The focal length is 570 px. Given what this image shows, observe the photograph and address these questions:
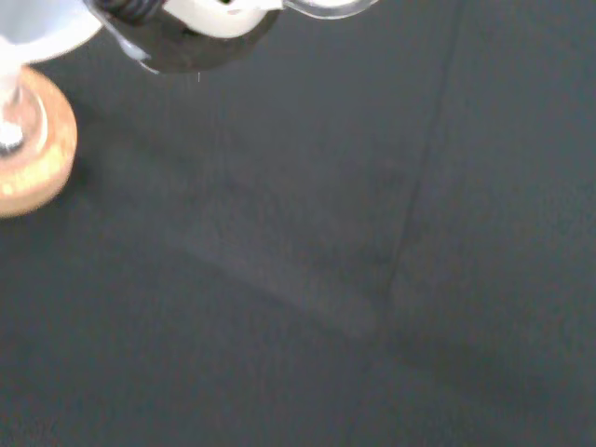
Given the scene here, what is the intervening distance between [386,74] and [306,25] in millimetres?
76

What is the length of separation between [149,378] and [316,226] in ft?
0.479

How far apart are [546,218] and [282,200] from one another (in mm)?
250

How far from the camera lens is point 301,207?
0.387 meters

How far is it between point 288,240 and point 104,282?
0.386 feet

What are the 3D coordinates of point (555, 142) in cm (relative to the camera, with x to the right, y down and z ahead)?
(23.8, -7.7, 53.6)

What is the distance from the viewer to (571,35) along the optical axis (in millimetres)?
612

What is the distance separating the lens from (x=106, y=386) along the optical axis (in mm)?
296

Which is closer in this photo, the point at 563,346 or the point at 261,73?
the point at 261,73

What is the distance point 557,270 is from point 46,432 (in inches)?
15.59

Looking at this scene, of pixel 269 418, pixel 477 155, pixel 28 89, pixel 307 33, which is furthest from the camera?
pixel 477 155

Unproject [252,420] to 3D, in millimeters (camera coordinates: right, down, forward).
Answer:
(-27, 111, 323)

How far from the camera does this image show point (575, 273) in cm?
48.6

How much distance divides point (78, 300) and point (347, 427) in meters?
0.174

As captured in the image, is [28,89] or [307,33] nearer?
[28,89]

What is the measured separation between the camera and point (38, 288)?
298 millimetres

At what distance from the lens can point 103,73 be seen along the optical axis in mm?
356

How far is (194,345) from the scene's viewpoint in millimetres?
323

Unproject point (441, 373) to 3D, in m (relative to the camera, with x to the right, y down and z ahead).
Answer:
(0.097, 0.103, 0.391)

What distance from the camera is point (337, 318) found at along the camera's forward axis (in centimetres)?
37.0

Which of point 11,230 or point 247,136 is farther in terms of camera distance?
point 247,136

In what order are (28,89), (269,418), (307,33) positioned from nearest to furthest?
(28,89) → (269,418) → (307,33)

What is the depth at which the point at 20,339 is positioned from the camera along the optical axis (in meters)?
0.286
